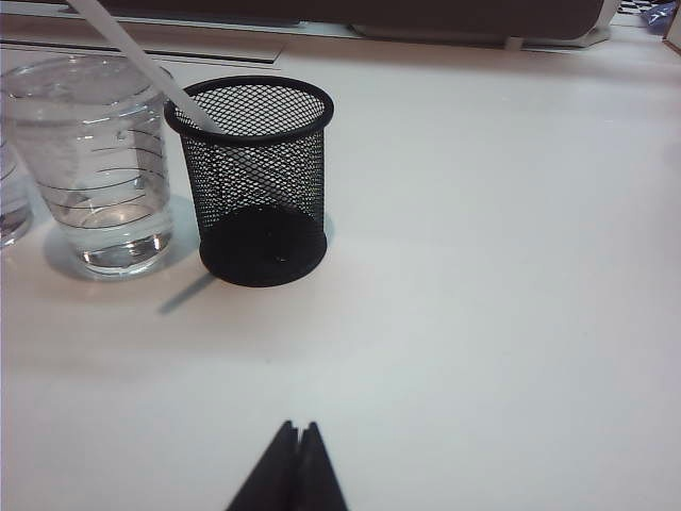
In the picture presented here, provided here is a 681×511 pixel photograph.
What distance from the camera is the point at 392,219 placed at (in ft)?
1.16

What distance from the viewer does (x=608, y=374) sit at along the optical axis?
0.828ft

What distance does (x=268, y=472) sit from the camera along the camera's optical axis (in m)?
0.08

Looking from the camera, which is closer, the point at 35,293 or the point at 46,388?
the point at 46,388

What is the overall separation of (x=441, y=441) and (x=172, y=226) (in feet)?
0.74

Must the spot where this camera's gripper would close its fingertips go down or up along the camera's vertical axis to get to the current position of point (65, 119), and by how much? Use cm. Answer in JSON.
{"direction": "up", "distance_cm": 9.9}

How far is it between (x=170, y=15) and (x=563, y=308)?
70.7 cm

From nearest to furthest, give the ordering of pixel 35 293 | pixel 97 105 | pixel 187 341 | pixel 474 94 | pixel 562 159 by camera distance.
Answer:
1. pixel 97 105
2. pixel 187 341
3. pixel 35 293
4. pixel 562 159
5. pixel 474 94

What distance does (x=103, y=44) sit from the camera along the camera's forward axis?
636 mm

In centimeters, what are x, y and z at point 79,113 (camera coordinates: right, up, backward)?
(-12.4, 6.5, -22.6)

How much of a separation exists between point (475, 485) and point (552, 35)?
2.176 ft

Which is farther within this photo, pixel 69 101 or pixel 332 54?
pixel 332 54

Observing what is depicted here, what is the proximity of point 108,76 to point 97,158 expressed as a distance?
5.0 cm

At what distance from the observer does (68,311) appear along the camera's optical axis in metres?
0.27

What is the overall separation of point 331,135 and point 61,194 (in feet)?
0.84

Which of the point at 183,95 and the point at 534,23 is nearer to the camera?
the point at 183,95

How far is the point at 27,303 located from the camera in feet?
0.90

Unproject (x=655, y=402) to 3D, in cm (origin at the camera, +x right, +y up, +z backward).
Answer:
(15.3, -7.3, -23.9)

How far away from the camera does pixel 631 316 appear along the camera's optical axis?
28.6cm

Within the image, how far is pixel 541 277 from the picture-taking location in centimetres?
31.0

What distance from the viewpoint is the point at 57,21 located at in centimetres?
70.8

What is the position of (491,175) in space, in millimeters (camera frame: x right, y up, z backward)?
(122, 67, -409)

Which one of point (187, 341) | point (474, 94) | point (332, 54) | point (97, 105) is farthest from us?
point (332, 54)

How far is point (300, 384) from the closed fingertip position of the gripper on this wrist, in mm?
146

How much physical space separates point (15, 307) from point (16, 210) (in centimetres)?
7.8

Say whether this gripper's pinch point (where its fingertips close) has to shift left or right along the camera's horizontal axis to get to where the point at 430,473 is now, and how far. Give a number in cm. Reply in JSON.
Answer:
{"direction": "right", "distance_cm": 4.5}

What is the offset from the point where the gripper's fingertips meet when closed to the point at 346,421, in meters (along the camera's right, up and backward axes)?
(0.009, -0.040, -0.128)
